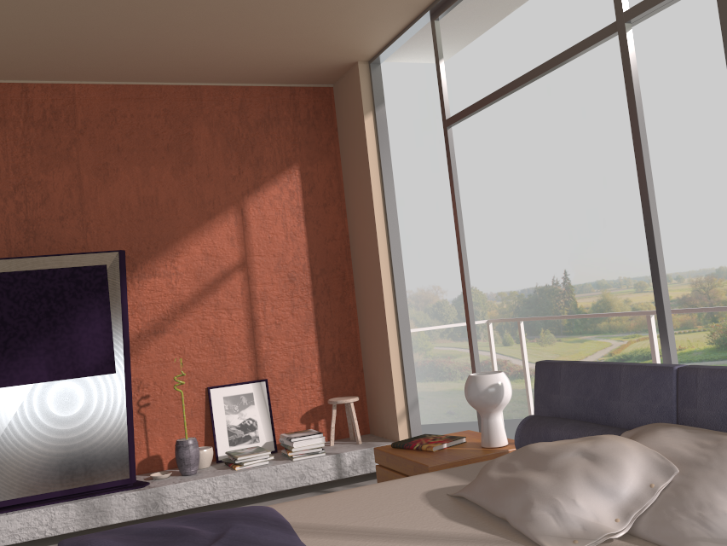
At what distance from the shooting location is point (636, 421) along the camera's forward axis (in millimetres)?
2747

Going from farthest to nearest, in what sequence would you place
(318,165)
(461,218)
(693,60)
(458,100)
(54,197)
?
(458,100) → (693,60) → (318,165) → (54,197) → (461,218)

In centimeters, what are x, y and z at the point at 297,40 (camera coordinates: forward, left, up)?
(518, 45, 160)

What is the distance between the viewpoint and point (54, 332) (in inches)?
195

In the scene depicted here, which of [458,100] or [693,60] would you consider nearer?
[693,60]

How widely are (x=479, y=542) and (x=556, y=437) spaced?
805 mm

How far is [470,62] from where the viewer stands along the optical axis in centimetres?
2255

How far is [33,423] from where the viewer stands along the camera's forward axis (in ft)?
15.8

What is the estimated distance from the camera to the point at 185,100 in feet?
19.1

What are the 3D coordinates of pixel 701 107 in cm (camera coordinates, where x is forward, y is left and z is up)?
(2060, -928, 456)

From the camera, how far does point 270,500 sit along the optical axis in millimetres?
5418

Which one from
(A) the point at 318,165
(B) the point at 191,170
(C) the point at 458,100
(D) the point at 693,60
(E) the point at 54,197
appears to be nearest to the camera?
(E) the point at 54,197

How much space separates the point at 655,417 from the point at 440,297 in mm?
20128

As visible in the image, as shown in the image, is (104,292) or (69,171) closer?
(104,292)

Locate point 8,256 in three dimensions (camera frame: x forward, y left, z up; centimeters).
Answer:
(527, 246, 12)

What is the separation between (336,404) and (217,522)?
126 inches

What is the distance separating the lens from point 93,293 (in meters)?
5.07

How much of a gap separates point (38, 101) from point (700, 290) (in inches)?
752

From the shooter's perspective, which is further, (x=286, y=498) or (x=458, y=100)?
(x=458, y=100)

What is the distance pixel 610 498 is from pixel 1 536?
3.90 meters

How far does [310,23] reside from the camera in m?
4.90

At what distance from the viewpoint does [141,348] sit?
555cm

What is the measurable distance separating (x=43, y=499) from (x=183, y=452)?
0.90 metres
